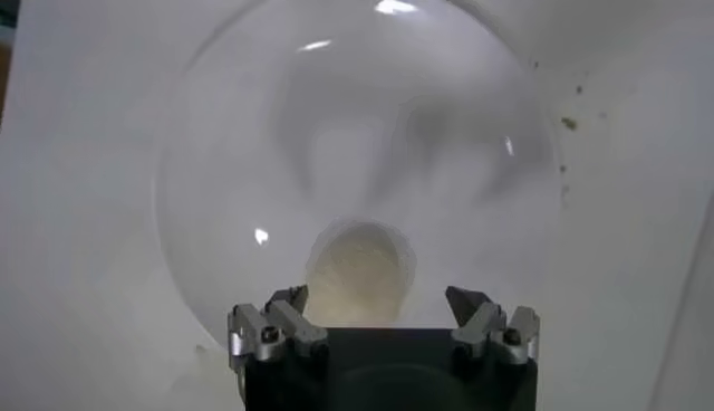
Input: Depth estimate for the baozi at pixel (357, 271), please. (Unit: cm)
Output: 31.1cm
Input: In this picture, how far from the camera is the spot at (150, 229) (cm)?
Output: 30.2cm
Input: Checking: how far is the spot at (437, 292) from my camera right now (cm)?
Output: 32.3cm
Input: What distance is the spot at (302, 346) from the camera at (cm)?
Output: 14.6cm
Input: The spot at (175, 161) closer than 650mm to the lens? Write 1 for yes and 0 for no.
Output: 1
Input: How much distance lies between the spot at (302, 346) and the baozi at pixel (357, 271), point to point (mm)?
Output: 166mm
